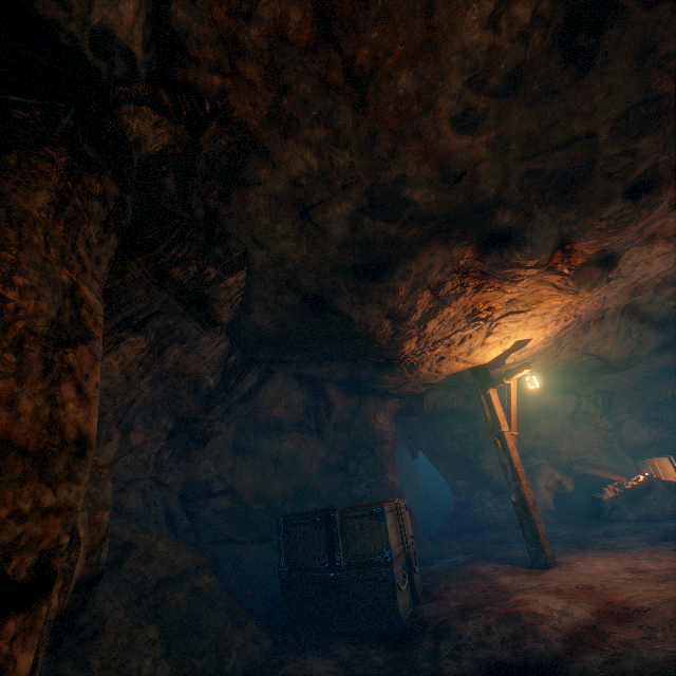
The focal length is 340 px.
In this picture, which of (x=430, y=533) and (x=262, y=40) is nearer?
(x=262, y=40)

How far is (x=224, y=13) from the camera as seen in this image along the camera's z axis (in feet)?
8.32

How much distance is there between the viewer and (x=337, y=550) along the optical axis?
18.9 feet

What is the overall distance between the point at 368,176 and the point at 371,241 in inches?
42.4

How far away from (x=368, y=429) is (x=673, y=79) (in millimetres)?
10205

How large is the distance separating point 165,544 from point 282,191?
208 inches

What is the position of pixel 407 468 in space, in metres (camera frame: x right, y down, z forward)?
(4.43, 8.35, 21.62)

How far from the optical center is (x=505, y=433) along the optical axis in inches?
331

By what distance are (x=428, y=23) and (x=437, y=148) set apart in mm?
1173

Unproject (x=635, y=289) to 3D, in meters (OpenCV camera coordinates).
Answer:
(7.13, -1.15, 8.11)

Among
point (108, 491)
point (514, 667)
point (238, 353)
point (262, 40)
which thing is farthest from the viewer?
point (238, 353)

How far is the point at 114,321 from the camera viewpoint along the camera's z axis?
3.82m

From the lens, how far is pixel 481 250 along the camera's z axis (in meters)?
5.25

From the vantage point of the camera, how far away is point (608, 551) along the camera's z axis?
7.86 m

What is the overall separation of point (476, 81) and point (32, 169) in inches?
144

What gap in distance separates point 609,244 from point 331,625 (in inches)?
290

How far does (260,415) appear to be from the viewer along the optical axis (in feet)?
30.5

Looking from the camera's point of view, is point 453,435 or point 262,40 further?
point 453,435

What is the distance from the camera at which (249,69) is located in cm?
288

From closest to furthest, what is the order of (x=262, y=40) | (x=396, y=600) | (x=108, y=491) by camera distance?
1. (x=262, y=40)
2. (x=108, y=491)
3. (x=396, y=600)

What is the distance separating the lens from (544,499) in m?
13.8

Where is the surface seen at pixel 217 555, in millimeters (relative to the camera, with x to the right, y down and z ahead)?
(-2601, 4668, 7270)

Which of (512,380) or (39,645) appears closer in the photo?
(39,645)
